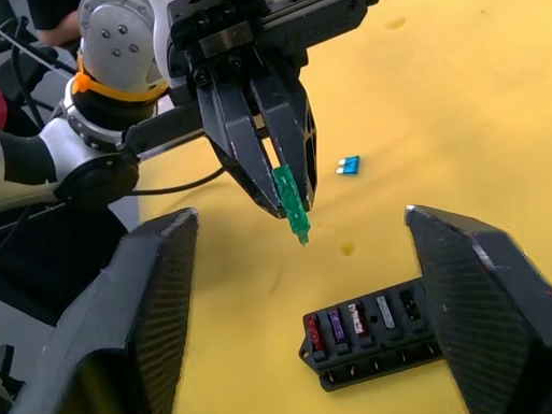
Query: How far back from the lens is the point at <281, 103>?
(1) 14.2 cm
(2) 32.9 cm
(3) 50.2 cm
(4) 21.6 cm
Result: (1) 14.2 cm
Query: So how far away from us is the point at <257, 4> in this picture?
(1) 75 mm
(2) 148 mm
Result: (2) 148 mm
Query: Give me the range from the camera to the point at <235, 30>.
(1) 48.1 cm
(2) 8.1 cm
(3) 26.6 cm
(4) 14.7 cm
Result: (4) 14.7 cm
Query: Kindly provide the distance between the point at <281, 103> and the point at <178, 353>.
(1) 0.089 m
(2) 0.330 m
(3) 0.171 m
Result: (1) 0.089 m
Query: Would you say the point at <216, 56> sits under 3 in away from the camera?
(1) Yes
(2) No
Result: (2) No
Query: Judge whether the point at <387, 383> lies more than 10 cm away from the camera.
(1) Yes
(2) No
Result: (1) Yes
